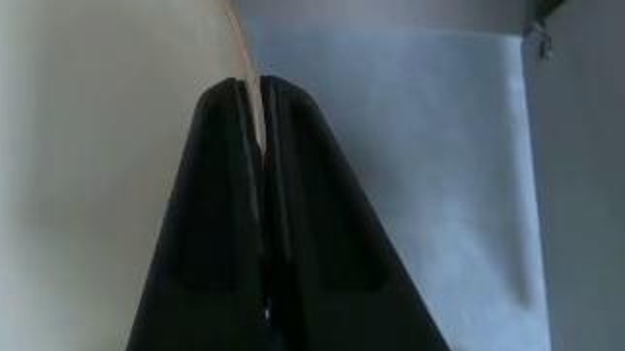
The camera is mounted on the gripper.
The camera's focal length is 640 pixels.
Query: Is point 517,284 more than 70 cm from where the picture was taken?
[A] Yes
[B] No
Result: A
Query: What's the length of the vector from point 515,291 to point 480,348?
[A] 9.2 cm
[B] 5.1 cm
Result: A
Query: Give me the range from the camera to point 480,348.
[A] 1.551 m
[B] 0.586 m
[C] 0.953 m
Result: C
